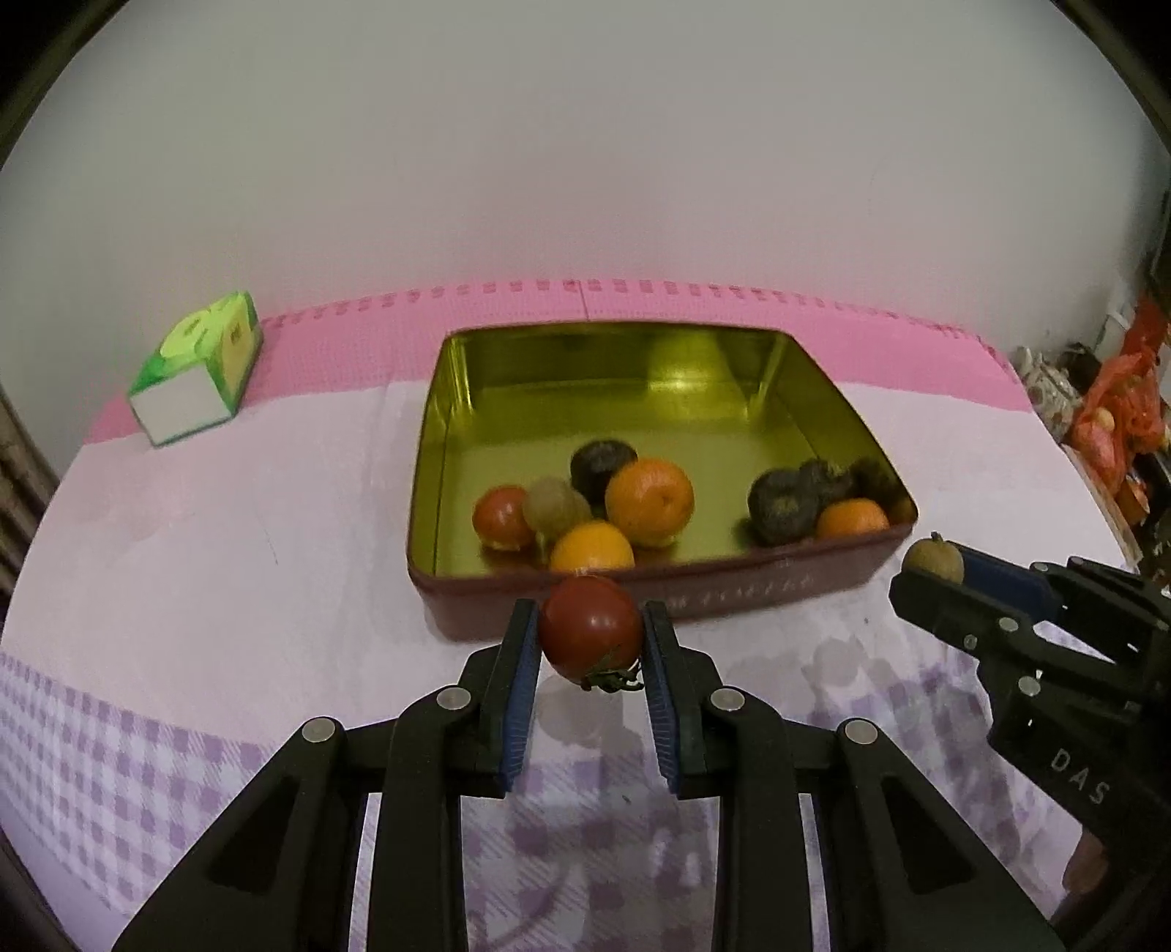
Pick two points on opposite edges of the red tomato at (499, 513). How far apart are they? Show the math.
Physical size ≈ 2.9 cm
Edges: (494, 488), (508, 550)
Apparent size = sqrt((508 - 494)^2 + (550 - 488)^2) = 64 px
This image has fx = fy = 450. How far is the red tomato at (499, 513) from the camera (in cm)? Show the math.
Depth = focal length * physical size / apparent size = 450 * 2.9 / 64 = 20.4 cm
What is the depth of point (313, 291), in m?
0.368
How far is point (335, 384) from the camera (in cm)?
29.9
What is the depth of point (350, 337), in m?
0.342
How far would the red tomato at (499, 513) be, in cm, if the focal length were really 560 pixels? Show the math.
Depth = focal length * physical size / apparent size = 560 * 2.9 / 64 = 25.4 cm
